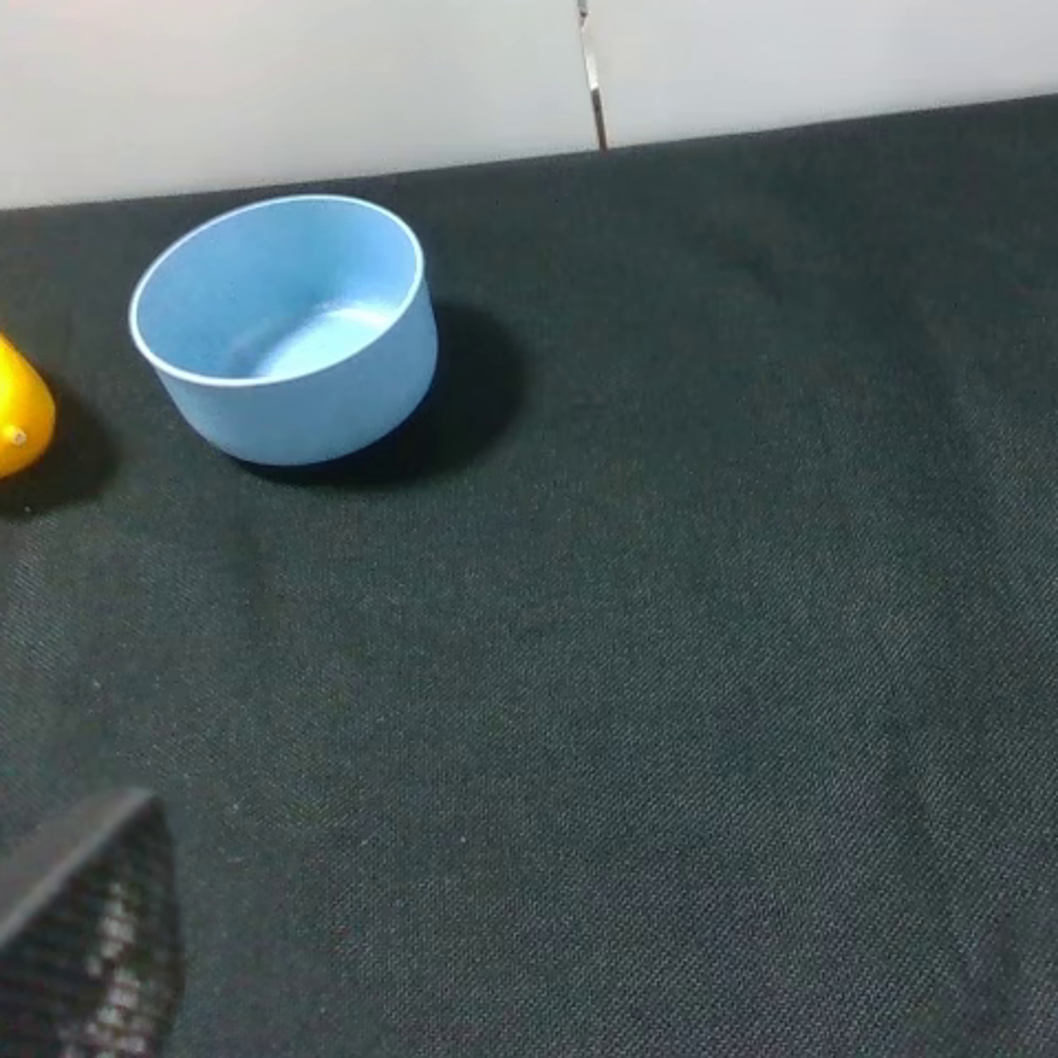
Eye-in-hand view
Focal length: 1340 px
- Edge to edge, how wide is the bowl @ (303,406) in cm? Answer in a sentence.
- Edge to edge, the bowl @ (303,406) spans 9.9 cm.
